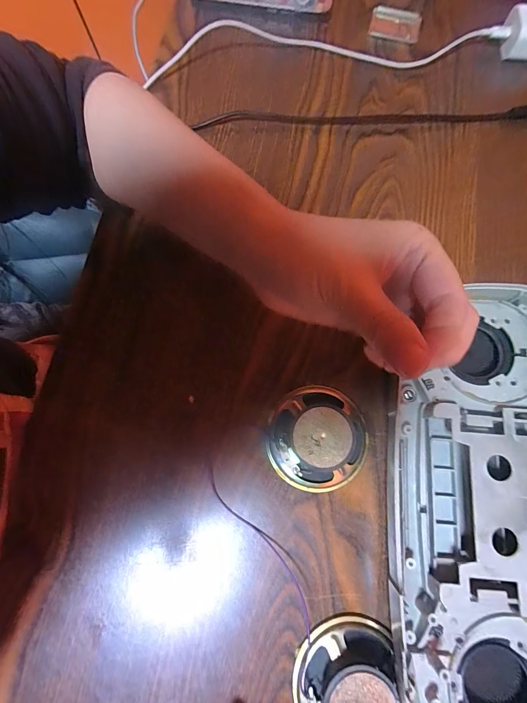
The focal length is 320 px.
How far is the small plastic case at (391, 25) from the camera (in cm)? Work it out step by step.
Opposite edges: (370, 20), (419, 30)
True size ≈ 4.7 cm
Apparent size = √((419 - 370)² + (30 - 20)²) = 50 px
Depth = focal length × true size / apparent size = 320 × 4.7 / 50 = 30.1 cm
